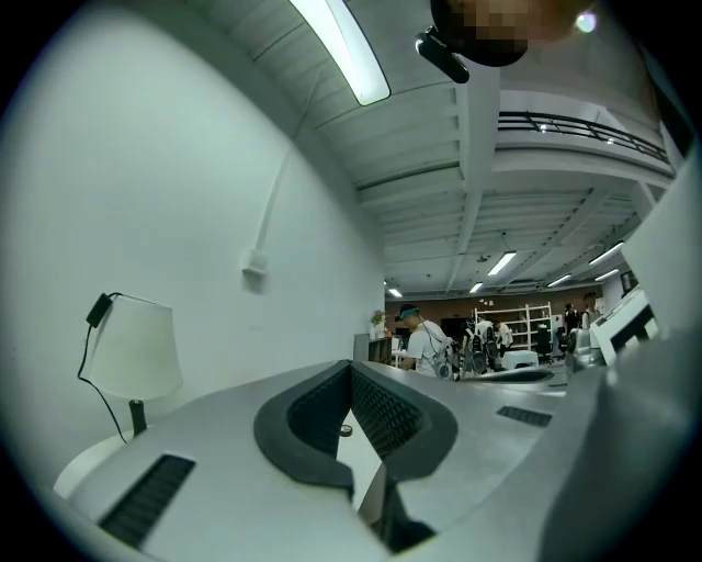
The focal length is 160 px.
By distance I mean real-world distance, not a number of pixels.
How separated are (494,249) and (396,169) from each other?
2660 mm

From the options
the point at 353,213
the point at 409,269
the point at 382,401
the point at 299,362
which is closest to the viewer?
the point at 382,401

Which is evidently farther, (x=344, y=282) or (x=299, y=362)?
(x=344, y=282)

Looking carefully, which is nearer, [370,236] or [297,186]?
[297,186]

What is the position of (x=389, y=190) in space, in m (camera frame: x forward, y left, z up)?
(1.588, -0.437, 0.961)

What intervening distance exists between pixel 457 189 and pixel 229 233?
184.4 cm

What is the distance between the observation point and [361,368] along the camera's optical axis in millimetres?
98

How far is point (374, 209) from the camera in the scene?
210.3 cm

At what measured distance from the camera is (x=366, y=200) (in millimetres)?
1691

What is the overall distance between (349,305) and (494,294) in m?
5.233

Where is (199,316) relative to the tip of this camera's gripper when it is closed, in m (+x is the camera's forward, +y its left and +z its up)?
(0.322, 0.498, -0.062)

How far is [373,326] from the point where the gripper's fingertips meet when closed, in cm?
156.4

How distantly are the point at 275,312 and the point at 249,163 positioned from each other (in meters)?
0.707

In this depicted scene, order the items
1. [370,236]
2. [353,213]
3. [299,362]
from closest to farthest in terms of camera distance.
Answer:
[299,362] < [353,213] < [370,236]

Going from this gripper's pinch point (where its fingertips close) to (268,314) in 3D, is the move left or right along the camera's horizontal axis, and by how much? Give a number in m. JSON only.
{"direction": "left", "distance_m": 0.361}

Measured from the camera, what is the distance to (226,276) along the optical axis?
1.744ft

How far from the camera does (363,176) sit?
61.57 inches

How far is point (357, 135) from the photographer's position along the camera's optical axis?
1142 millimetres

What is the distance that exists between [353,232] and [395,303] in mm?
3371

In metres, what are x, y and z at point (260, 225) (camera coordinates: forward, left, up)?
(0.669, 0.391, 0.251)

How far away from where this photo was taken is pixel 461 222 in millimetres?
2131

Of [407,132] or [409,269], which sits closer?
[407,132]

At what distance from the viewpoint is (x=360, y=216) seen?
1725 millimetres

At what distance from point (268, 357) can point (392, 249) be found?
284.8cm

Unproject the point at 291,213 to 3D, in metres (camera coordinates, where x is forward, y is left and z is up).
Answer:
(0.842, 0.311, 0.373)

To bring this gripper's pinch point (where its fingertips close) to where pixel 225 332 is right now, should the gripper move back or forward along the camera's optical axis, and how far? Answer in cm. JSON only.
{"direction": "forward", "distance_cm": 39.8}

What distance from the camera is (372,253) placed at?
1.978m
